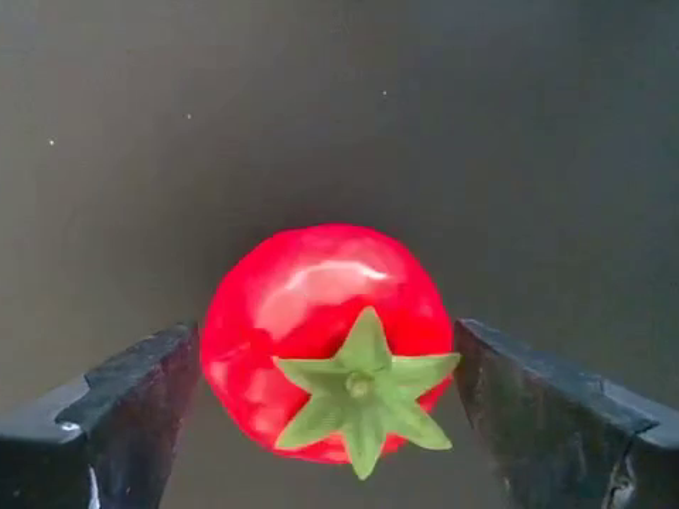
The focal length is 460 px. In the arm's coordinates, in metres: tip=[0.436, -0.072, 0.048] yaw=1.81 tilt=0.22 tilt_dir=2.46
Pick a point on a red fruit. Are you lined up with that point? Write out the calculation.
Red fruit: pixel (326, 340)
Where the gripper would land: (330, 339)
Error right in the picture ≈ -0.002 m
Error up in the picture ≈ 0.003 m
Picture right, in the arm's axes = (cos(yaw), sin(yaw)) = (cos(1.81), sin(1.81)) = (-0.237, 0.972)
Picture up, in the arm's axes = (-sin(yaw), cos(yaw)) = (-0.972, -0.237)
Move = error right × picture right + error up × picture up = -0.002 × (-0.237, 0.972) + 0.003 × (-0.972, -0.237) = (-0.002, -0.003) m
New position = tip + move = (0.436, -0.072) + (-0.002, -0.003) = (0.434, -0.075) m
Distance to move = √((-0.002)² + (-0.003)²) = 0.004 m
Lined up (within 0.02 m)? 0.004 < 0.02, so yes
